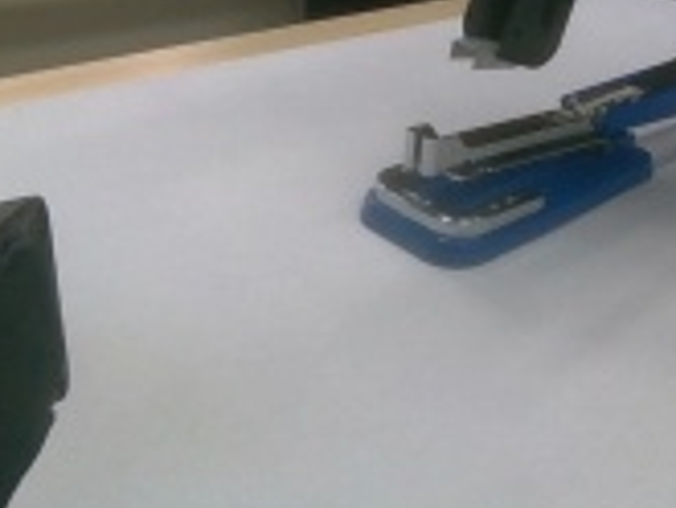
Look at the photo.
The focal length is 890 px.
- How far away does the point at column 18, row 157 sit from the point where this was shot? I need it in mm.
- It's roughly 373 mm from the lens.
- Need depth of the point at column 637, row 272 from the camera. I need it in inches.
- Roughly 12.5 in.
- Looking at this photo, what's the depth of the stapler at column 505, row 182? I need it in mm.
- It's 334 mm away.
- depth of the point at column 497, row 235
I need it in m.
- Around 0.319 m.
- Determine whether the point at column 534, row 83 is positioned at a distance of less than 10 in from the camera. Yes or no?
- No
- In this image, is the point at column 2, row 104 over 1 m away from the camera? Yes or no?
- No
